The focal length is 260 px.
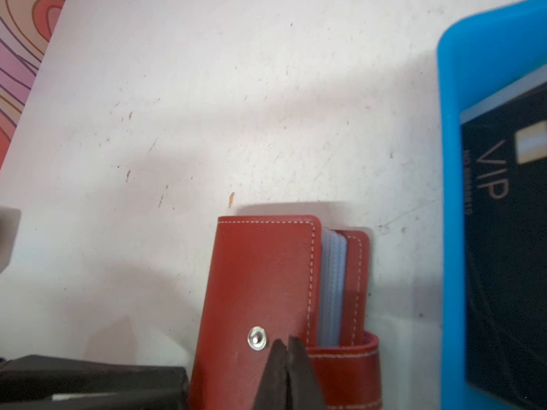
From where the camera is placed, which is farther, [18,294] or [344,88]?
[18,294]

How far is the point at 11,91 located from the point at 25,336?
0.414 m

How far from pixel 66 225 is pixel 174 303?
17.3 centimetres

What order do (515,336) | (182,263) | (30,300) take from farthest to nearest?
1. (30,300)
2. (182,263)
3. (515,336)

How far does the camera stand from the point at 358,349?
9.5 cm

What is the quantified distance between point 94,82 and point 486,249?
40.3cm

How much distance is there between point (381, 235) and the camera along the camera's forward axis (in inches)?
4.66

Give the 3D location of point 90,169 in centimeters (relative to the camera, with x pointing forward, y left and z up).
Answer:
(26.9, 18.6, 3.4)

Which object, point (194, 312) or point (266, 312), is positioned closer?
point (266, 312)

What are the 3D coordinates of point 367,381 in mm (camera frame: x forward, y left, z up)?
(93, -35, -61)

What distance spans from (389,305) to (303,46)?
6.21 inches

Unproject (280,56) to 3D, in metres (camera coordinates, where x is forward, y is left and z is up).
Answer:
(0.179, -0.005, 0.098)

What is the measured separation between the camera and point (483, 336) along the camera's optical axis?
82 mm

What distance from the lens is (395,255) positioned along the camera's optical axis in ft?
0.372

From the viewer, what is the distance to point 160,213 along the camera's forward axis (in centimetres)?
19.8

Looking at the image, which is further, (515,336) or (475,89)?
(475,89)

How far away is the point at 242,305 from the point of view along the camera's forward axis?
0.122 m

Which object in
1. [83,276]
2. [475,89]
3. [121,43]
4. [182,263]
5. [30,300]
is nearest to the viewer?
[475,89]

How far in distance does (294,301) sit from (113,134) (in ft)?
0.826

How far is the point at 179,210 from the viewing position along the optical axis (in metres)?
0.189

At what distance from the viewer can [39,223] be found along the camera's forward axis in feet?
0.963

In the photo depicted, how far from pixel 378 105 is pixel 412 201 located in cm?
5.3

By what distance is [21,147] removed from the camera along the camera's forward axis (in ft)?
1.253
